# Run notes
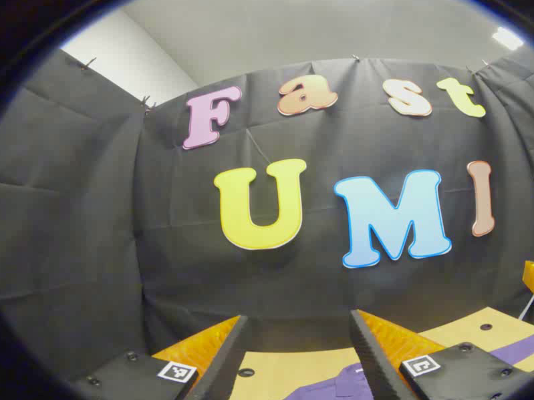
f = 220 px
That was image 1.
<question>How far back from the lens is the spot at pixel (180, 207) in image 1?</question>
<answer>Approximately 82.2 cm</answer>
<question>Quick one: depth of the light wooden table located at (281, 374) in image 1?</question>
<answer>Approximately 46.4 cm</answer>
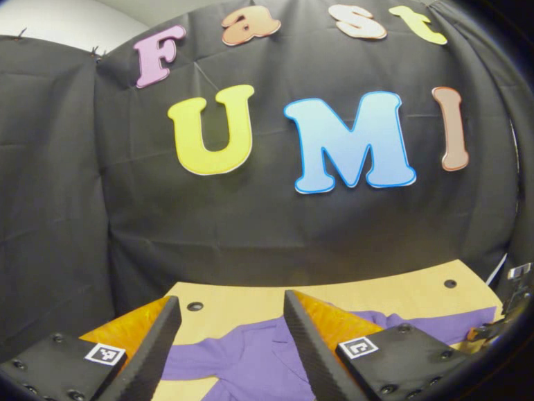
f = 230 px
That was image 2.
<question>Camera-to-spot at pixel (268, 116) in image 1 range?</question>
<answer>Approximately 77.2 cm</answer>
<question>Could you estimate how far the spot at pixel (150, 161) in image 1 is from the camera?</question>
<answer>Approximately 93.3 cm</answer>
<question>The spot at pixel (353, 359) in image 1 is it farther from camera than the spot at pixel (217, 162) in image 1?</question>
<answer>No</answer>
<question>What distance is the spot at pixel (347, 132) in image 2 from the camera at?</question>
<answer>Approximately 61.6 cm</answer>
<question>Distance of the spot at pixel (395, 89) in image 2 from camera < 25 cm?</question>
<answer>No</answer>
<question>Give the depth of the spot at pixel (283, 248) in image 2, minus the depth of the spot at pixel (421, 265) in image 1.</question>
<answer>21.4 cm</answer>
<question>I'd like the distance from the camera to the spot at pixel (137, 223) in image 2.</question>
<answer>Approximately 84.7 cm</answer>
